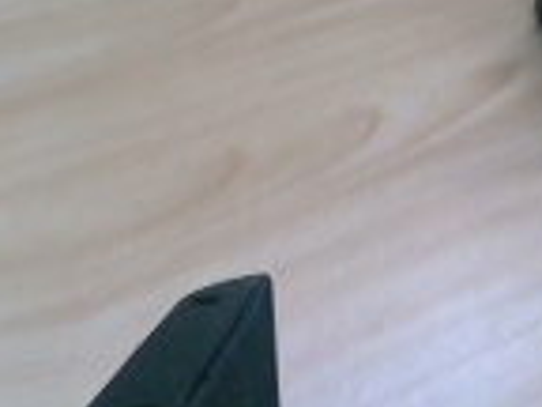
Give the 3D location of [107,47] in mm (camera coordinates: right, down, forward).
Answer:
(-48, -47, 268)

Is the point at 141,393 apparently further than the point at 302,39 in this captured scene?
No

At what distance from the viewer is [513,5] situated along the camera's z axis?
274 mm

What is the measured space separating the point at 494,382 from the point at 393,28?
0.420 ft

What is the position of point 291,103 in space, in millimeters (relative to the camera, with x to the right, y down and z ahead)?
(7, -29, 250)

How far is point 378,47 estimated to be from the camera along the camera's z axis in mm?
264

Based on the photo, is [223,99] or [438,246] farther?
[223,99]

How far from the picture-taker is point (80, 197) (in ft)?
0.76

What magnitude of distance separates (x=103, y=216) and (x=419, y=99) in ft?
0.32

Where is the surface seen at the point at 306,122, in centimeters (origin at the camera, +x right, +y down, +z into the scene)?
(1.1, -2.3, 24.5)

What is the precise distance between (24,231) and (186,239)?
41mm

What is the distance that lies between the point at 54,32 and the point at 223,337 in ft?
0.70

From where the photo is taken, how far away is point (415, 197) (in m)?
0.23

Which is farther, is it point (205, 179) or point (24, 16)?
point (24, 16)

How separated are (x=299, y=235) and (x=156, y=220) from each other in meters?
0.04

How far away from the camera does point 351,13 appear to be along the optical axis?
0.27m

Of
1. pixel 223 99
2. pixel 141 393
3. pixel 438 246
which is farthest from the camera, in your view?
pixel 223 99

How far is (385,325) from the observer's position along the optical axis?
7.91 inches

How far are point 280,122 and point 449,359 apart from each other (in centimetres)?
8.9

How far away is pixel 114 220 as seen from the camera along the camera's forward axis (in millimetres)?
226

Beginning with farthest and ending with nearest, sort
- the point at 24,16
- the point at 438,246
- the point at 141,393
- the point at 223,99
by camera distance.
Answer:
the point at 24,16, the point at 223,99, the point at 438,246, the point at 141,393

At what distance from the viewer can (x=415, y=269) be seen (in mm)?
211

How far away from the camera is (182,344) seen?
0.08 m
